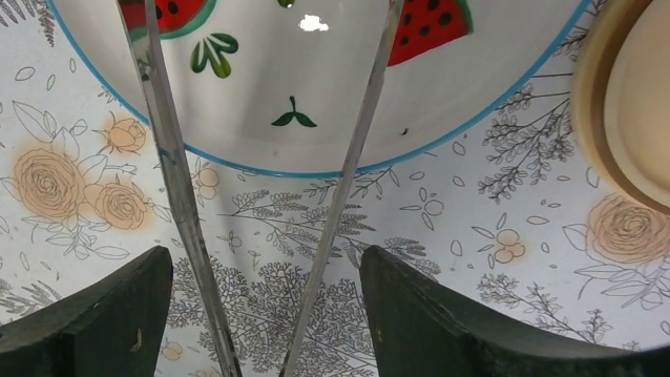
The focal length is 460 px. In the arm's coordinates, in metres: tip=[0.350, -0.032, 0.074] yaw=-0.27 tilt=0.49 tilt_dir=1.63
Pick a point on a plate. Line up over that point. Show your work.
Plate: at (274, 8)
Where the gripper would land: (293, 179)
Gap right in the image ≈ -0.007 m
Gap up in the image ≈ 0.075 m
Image right, in the arm's axes = (cos(yaw), sin(yaw)) = (cos(-0.27), sin(-0.27)) = (0.964, -0.267)
Image up, in the arm's axes = (-sin(yaw), cos(yaw)) = (0.267, 0.964)
Move = gap right · image right + gap up · image up = -0.007 · (0.964, -0.267) + 0.075 · (0.267, 0.964) = (0.013, 0.074) m
Goal = tip + move = (0.350, -0.032) + (0.013, 0.074) = (0.363, 0.042) m
Length of the move = √(0.013² + 0.074²) = 0.075 m
Lined up before moving (within 0.02 m)? 0.075 ≥ 0.02, so no
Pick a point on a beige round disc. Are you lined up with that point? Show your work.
Beige round disc: at (657, 87)
Where the gripper would land: (293, 179)
Gap right in the image ≈ 0.134 m
Gap up in the image ≈ 0.048 m
Image right, in the arm's axes = (cos(yaw), sin(yaw)) = (cos(-0.27), sin(-0.27)) = (0.964, -0.267)
Image up, in the arm's axes = (-sin(yaw), cos(yaw)) = (0.267, 0.964)
Move = gap right · image right + gap up · image up = 0.134 · (0.964, -0.267) + 0.048 · (0.267, 0.964) = (0.142, 0.010) m
Goal = tip + move = (0.350, -0.032) + (0.142, 0.010) = (0.492, -0.022) m
Length of the move = √(0.142² + 0.010²) = 0.142 m
Lined up (within 0.02 m)? 0.142 ≥ 0.02, so no
